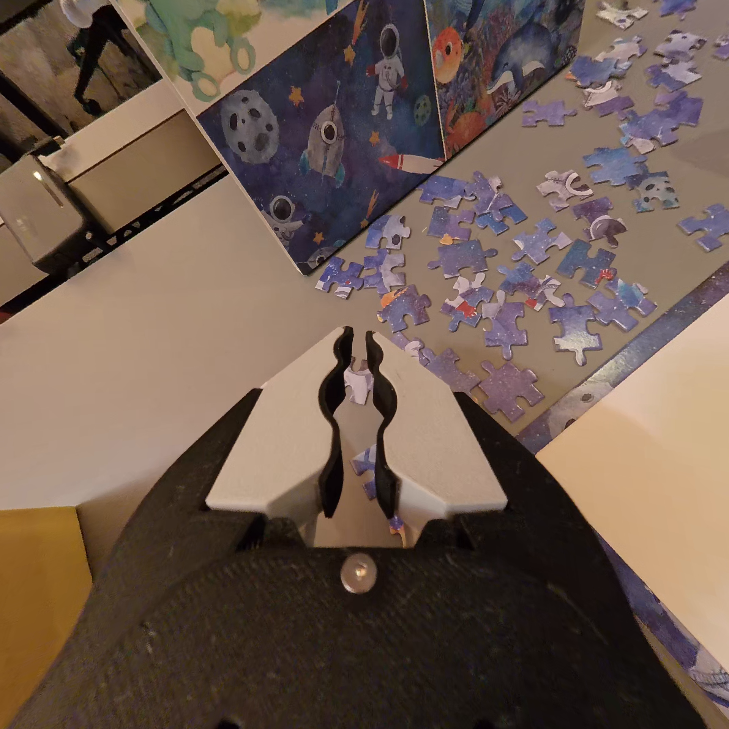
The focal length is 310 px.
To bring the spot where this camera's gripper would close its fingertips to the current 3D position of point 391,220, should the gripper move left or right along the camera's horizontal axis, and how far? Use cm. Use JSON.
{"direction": "right", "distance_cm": 2.2}

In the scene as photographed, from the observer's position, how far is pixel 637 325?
196 mm

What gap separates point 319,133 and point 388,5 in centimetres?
7.3

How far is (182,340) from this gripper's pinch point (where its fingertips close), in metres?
0.168

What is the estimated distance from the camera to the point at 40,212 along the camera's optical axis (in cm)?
27.3

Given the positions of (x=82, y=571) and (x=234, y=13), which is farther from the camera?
(x=82, y=571)

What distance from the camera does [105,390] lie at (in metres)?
0.237

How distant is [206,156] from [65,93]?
2.209 metres

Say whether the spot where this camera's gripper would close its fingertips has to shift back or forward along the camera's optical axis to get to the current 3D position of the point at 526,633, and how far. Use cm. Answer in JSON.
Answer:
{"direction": "back", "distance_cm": 10.9}

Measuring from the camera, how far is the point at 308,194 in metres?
0.203

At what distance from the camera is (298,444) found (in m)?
0.078

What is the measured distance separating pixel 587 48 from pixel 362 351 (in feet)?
1.089

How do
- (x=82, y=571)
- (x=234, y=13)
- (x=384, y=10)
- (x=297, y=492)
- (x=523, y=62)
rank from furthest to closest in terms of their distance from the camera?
(x=523, y=62) > (x=82, y=571) > (x=384, y=10) > (x=234, y=13) > (x=297, y=492)

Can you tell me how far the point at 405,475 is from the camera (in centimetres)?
7.0

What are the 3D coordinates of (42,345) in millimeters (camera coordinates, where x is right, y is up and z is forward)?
(-271, 16, 257)

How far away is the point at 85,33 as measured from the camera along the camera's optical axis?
1.436 meters

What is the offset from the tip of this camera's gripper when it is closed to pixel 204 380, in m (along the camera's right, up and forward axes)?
(-0.120, -0.026, 0.076)

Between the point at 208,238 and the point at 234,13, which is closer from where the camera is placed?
the point at 234,13

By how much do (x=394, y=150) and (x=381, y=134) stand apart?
0.016 m

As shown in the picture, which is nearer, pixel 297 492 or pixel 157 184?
pixel 297 492

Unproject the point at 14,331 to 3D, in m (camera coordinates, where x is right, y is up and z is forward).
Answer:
(-0.304, 0.029, 0.266)

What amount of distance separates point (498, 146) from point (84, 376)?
38.2cm

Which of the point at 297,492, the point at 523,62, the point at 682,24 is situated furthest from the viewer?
the point at 682,24

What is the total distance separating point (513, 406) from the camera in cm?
19.3

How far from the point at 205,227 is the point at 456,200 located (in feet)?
0.706

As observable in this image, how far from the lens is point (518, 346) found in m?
0.204

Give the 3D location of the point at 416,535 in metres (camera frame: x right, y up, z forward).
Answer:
(0.029, -0.094, 0.169)
